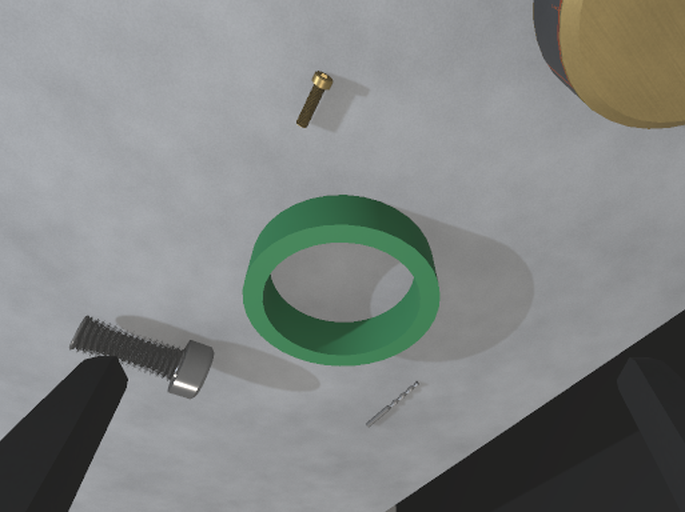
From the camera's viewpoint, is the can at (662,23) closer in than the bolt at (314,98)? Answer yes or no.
yes

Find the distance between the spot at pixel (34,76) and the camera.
Somewhere near 18.0 centimeters.

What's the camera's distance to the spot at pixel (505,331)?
26.6 centimeters from the camera.

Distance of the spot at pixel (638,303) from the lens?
Its depth is about 25.0 centimeters.

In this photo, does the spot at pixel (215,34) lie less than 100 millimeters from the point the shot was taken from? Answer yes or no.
no

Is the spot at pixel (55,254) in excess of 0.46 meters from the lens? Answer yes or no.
no

